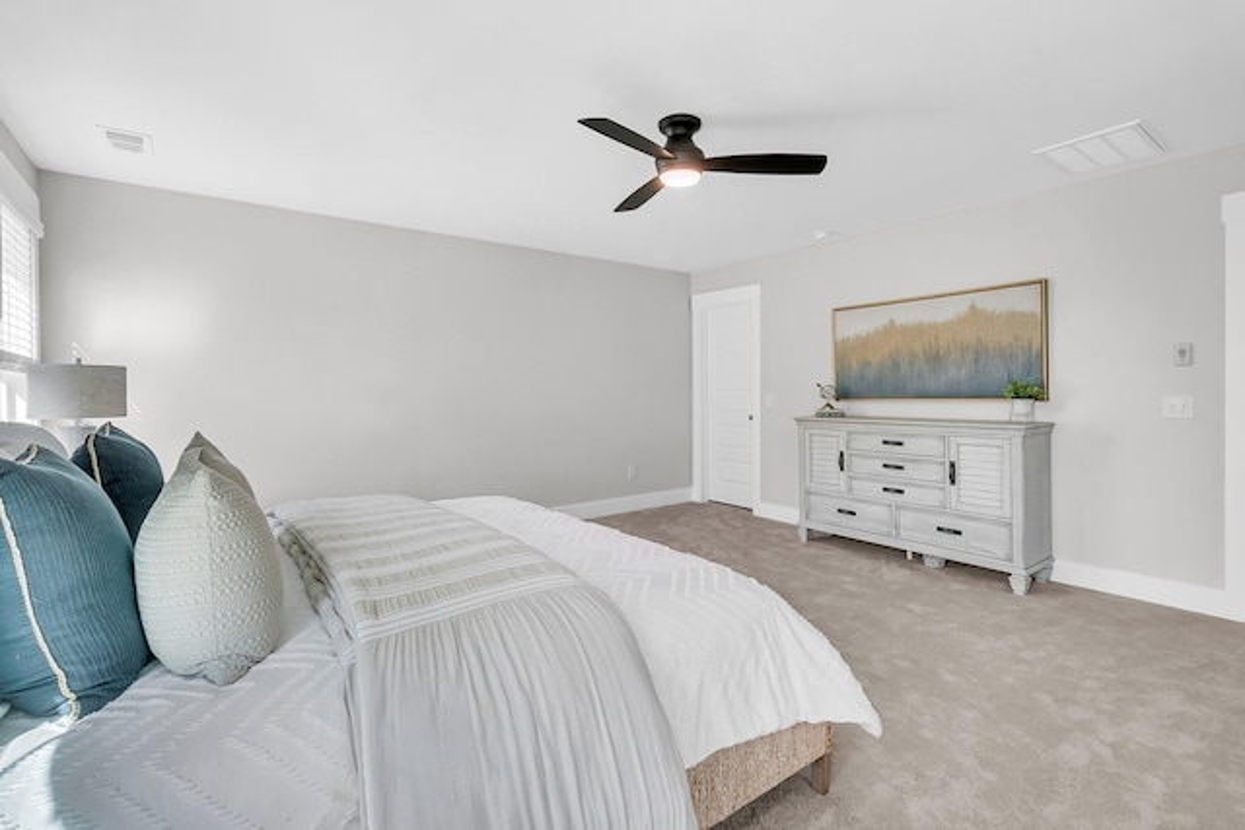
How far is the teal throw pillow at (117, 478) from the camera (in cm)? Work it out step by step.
Edges: (88, 434), (148, 513)
Real size ≈ 26.3 cm
Size in pixels = √((148 − 88)² + (513 − 434)²) = 99 px
Focal length ≈ 570 px
Distance from the camera = focal length × real size ÷ size in pixels = 570 × 26.3 ÷ 99 = 151.4 cm
